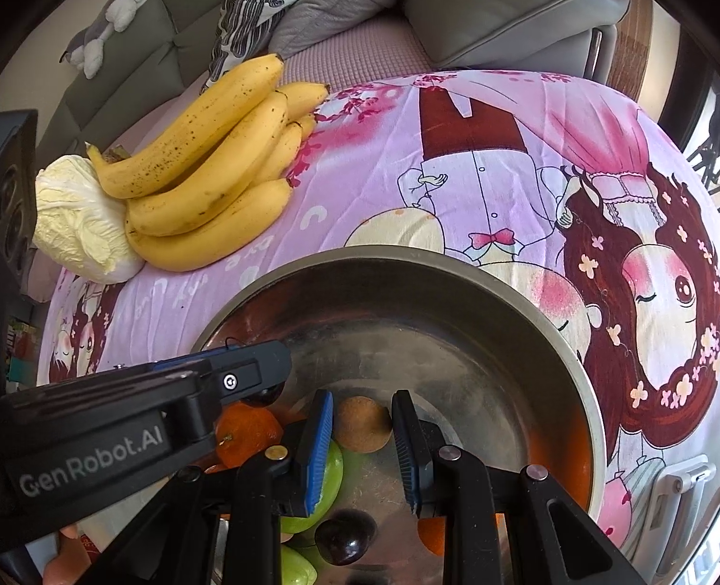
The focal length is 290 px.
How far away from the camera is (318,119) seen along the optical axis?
26.3 centimetres

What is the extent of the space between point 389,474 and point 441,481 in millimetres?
73

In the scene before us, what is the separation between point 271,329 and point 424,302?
88 mm

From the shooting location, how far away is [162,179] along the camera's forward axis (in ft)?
0.573

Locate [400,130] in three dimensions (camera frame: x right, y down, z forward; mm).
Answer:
(34, -136, 215)

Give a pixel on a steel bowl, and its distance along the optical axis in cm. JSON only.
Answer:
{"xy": [543, 328], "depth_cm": 10.2}

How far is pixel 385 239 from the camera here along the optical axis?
0.171 m

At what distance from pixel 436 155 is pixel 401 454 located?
19.3cm

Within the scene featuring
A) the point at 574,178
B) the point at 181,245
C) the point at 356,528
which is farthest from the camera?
the point at 181,245

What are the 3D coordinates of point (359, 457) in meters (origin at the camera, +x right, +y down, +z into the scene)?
(0.000, 0.086, 0.135)

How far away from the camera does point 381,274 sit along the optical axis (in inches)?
5.55

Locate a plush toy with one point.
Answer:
[102, 24]

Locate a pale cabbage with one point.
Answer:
(78, 223)

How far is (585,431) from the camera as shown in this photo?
8.2cm

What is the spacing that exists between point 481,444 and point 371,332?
8.3 cm

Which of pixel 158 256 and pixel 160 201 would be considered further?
pixel 158 256

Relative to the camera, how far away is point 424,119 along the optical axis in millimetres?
214

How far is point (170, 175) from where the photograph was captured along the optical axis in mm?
176

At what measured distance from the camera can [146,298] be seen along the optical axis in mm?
236

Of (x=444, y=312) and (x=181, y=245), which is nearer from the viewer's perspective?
(x=444, y=312)

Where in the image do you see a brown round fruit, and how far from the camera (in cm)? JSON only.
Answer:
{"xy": [363, 424], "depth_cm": 11.3}
